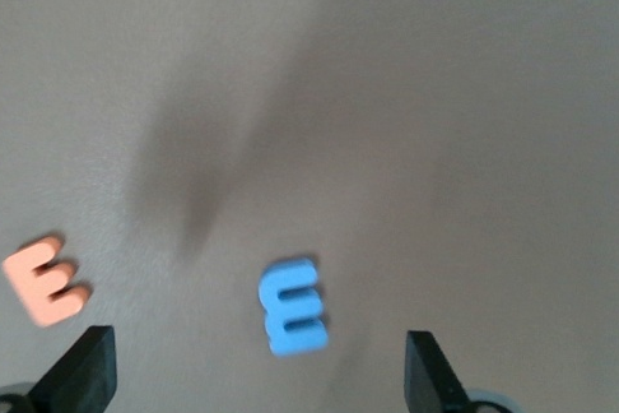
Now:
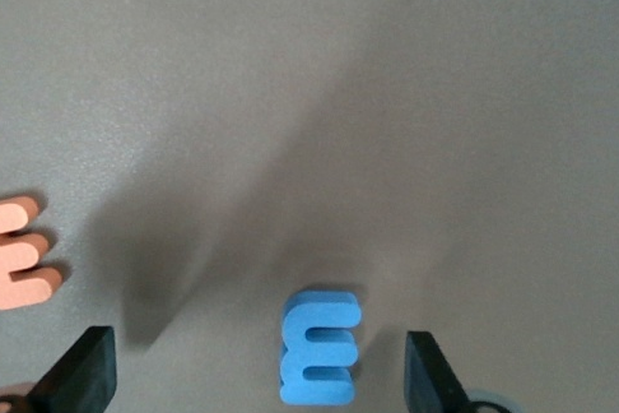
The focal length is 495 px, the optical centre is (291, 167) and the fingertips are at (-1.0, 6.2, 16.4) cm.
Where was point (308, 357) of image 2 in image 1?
[285, 314]
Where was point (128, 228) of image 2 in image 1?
[129, 245]
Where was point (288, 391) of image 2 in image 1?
[276, 345]
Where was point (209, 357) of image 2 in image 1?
[210, 333]
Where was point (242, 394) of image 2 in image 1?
[243, 356]
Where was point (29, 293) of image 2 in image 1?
[66, 309]
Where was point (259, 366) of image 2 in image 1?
[251, 331]
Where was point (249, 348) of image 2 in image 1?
[240, 318]
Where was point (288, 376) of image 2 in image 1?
[273, 333]
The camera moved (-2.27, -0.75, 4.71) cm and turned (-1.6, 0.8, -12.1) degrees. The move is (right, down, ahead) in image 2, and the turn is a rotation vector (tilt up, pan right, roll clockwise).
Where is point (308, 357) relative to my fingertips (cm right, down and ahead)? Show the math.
Match in image 1: (285, 314)
Lens distortion: small
Without the rotation = (285, 314) rotated by (1.6, -0.8, 12.1) degrees = (249, 294)
Shift in y = 294 − 357 = -63 px
Pixels from centre = 294 − 167 = 127 px
Depth = (focal length × move down − pixels from centre × move ahead) ÷ shift = (495 × (-0.75) − 127 × 4.71) ÷ (-63) = (-371.25 − 598.17) ÷ (-63) = -969.42 ÷ (-63) = 15.4 cm
Right of the camera = (x − centre x) × depth ÷ focal length = (308 − 291) × 15.4 ÷ 495 = 0.5 cm
Down from the camera = (y − centre y) × depth ÷ focal length = (357 − 167) × 15.4 ÷ 495 = 5.9 cm
Offset = (right, down, depth) − fingertips = (0.5, 5.9, 15.4) − (-1.0, 6.2, 16.4) = (1.5, -0.3, -1.0) cm
Would the fingertips close on that exact spot? yes
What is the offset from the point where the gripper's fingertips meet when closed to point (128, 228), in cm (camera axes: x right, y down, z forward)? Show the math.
Match in image 1: (129, 245)
Lens distortion: small
Without the rotation = (129, 245) rotated by (1.6, -0.8, 12.1) degrees = (111, 195)
Shift in y = 195 − 228 = -33 px
Pixels from centre = 195 − 167 = 28 px
Depth = (focal length × move down − pixels from centre × move ahead) ÷ shift = (495 × (-0.75) − 28 × 4.71) ÷ (-33) = (-371.25 − 131.88) ÷ (-33) = -503.13 ÷ (-33) = 15.2 cm
Right of the camera = (x − centre x) × depth ÷ focal length = (128 − 291) × 15.2 ÷ 495 = -5.0 cm
Down from the camera = (y − centre y) × depth ÷ focal length = (228 − 167) × 15.2 ÷ 495 = 1.9 cm
Offset = (right, down, depth) − fingertips = (-5.0, 1.9, 15.2) − (-1.0, 6.2, 16.4) = (-4.0, -4.3, -1.2) cm
Would the fingertips close on that exact spot? no
